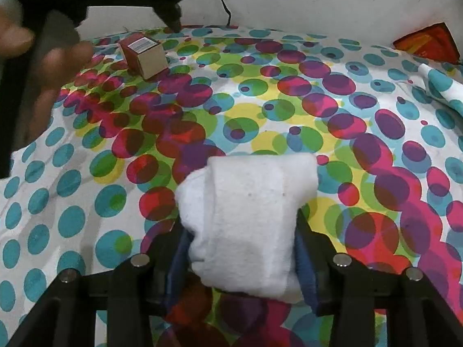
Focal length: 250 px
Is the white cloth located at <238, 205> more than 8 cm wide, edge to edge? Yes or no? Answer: no
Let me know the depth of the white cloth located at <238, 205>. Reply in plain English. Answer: From where the picture was taken, the white cloth located at <238, 205> is about 3.6 in away.
